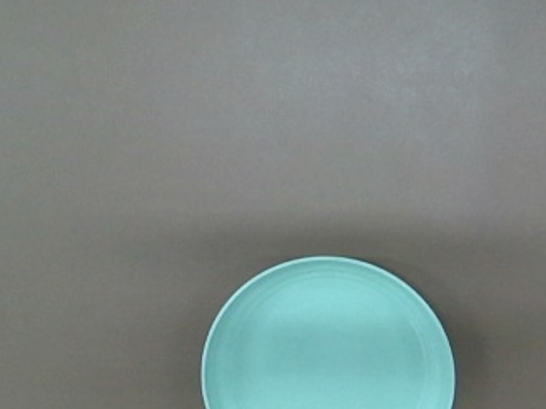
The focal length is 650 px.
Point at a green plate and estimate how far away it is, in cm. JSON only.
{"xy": [329, 361], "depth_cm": 52.1}
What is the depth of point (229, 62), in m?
0.499
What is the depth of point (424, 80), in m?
0.495
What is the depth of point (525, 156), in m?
0.499
